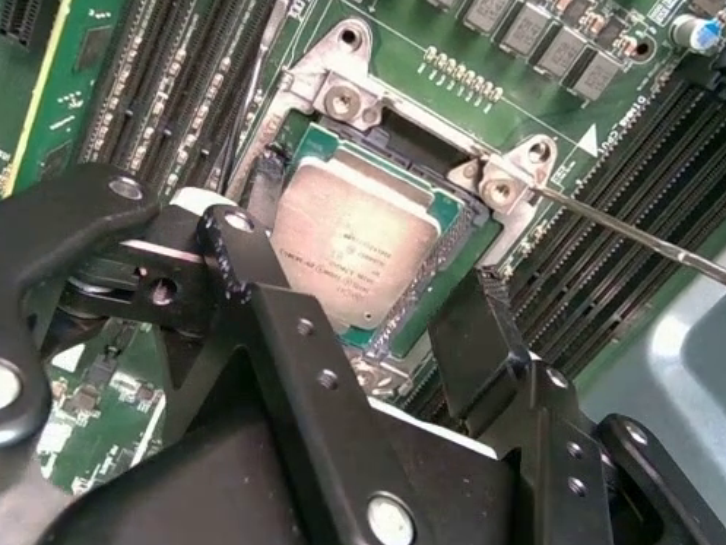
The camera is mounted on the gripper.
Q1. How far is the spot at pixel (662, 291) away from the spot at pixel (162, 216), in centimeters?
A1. About 14.2 cm

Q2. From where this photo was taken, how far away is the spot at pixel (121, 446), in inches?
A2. About 7.8 in

